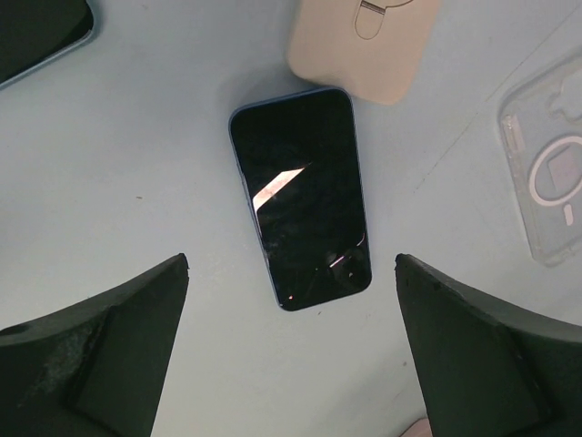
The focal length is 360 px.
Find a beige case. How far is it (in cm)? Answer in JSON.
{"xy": [358, 45], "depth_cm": 19.9}
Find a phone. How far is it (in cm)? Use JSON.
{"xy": [294, 141], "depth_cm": 20.7}
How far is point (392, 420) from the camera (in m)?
0.339
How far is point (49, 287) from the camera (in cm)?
22.1
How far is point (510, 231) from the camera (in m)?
0.281
